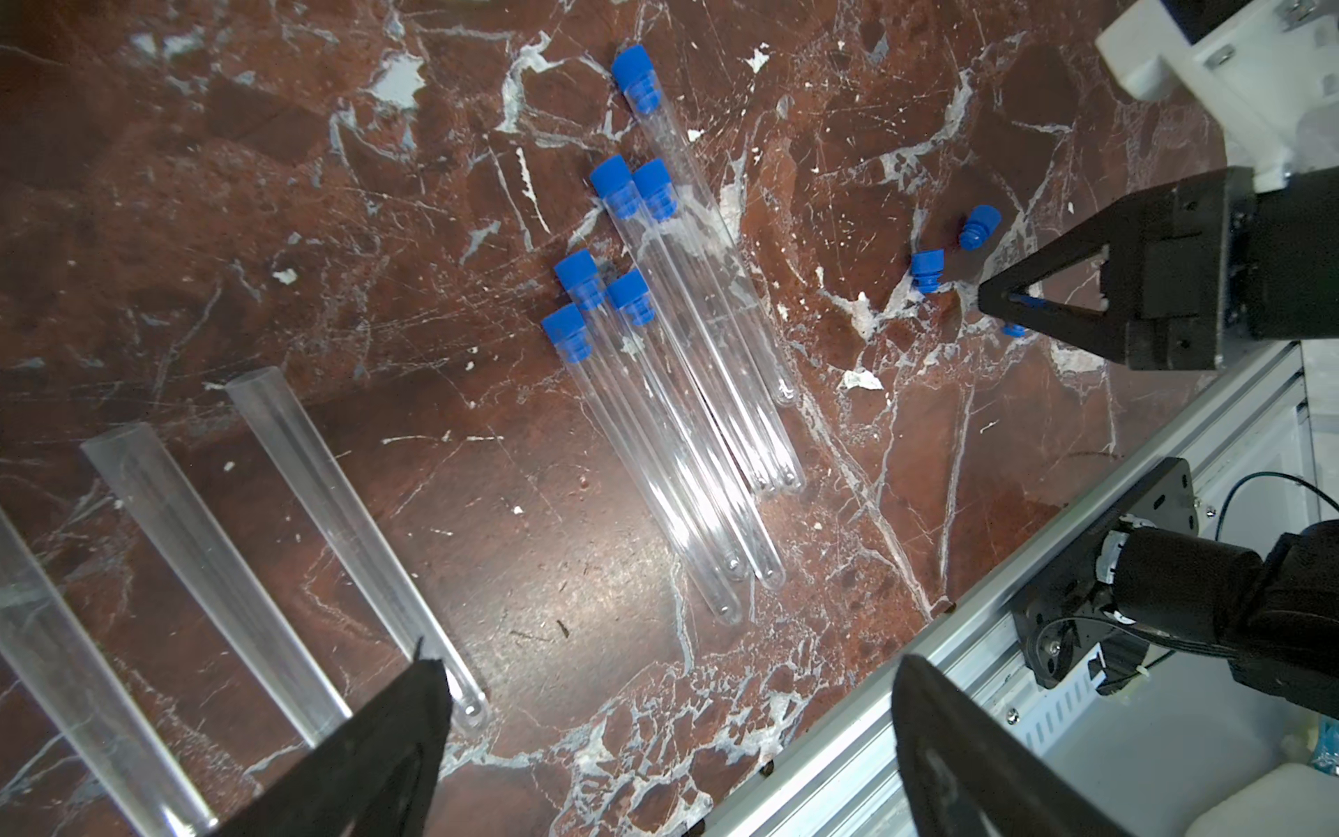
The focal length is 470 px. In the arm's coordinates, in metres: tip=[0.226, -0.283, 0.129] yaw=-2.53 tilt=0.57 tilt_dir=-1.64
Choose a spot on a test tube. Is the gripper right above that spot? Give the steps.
Test tube: at (262, 396)
Going straight down, the gripper lands at: (566, 529)
Gap right in the image ≈ -0.104 m
Gap up in the image ≈ 0.055 m
Image right, in the arm's axes = (cos(yaw), sin(yaw)) = (cos(-2.53), sin(-2.53)) = (-0.819, -0.574)
Image up, in the arm's axes = (-sin(yaw), cos(yaw)) = (0.574, -0.819)
Move = gap right * image right + gap up * image up = -0.104 * (-0.819, -0.574) + 0.055 * (0.574, -0.819) = (0.117, 0.015) m
New position = tip + move = (0.226, -0.283) + (0.117, 0.015) = (0.343, -0.268) m
Distance to move = sqrt(0.117^2 + 0.015^2) = 0.118 m
Lined up (within 0.02 m)? 0.118 >= 0.02, so no
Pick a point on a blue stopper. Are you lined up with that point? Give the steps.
Blue stopper: at (653, 181)
Going straight down, the gripper lands at: (566, 529)
Gap right in the image ≈ 0.035 m
Gap up in the image ≈ 0.138 m
Image right, in the arm's axes = (cos(yaw), sin(yaw)) = (cos(-2.53), sin(-2.53)) = (-0.819, -0.574)
Image up, in the arm's axes = (-sin(yaw), cos(yaw)) = (0.574, -0.819)
Move = gap right * image right + gap up * image up = 0.035 * (-0.819, -0.574) + 0.138 * (0.574, -0.819) = (0.051, -0.133) m
New position = tip + move = (0.226, -0.283) + (0.051, -0.133) = (0.277, -0.416) m
Distance to move = sqrt(0.051^2 + (-0.133)^2) = 0.142 m
Lined up (within 0.02 m)? 0.142 >= 0.02, so no
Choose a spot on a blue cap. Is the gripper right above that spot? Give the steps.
Blue cap: at (611, 178)
Going straight down, the gripper lands at: (566, 529)
Gap right in the image ≈ 0.017 m
Gap up in the image ≈ 0.137 m
Image right, in the arm's axes = (cos(yaw), sin(yaw)) = (cos(-2.53), sin(-2.53)) = (-0.819, -0.574)
Image up, in the arm's axes = (-sin(yaw), cos(yaw)) = (0.574, -0.819)
Move = gap right * image right + gap up * image up = 0.017 * (-0.819, -0.574) + 0.137 * (0.574, -0.819) = (0.065, -0.122) m
New position = tip + move = (0.226, -0.283) + (0.065, -0.122) = (0.291, -0.405) m
Distance to move = sqrt(0.065^2 + (-0.122)^2) = 0.138 m
Lined up (within 0.02 m)? 0.138 >= 0.02, so no
